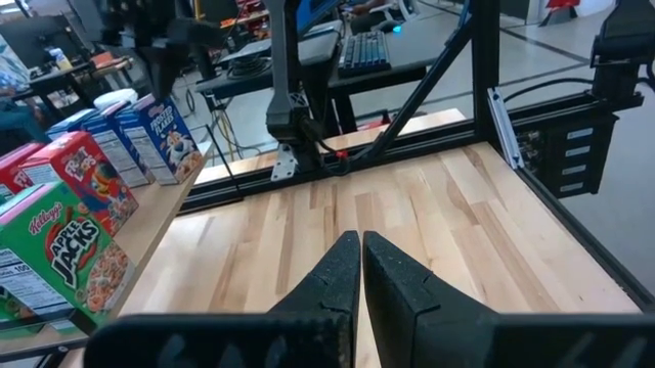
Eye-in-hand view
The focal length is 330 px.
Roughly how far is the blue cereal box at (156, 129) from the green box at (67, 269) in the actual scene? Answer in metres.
0.260 m.
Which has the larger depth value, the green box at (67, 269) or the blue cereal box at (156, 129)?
The blue cereal box.
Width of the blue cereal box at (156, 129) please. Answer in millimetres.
82 mm.
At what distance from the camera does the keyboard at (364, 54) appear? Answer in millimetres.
1062 mm.
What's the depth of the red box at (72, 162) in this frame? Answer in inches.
15.3 in.
